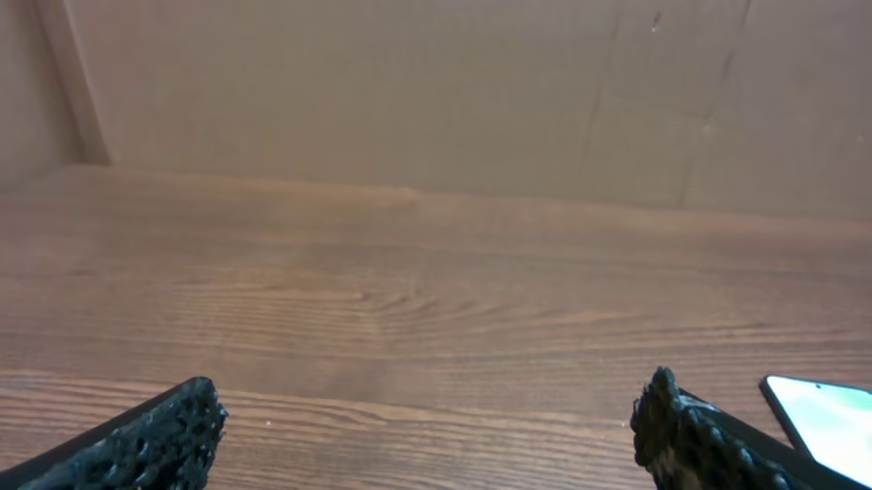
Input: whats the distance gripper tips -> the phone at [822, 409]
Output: Approximately 35.1 cm.
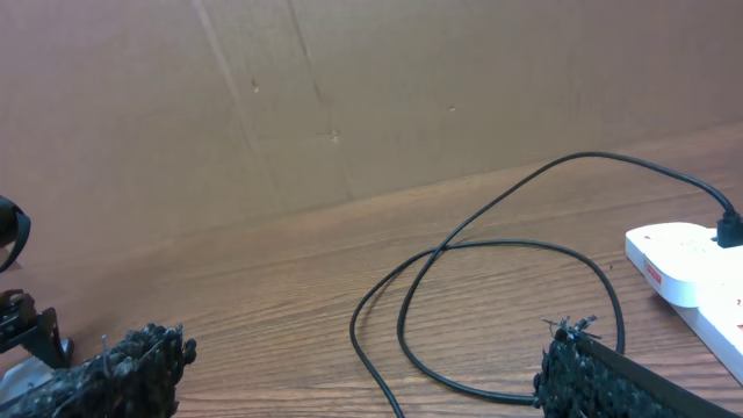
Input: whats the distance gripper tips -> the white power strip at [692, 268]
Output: Approximately 28.3 cm.
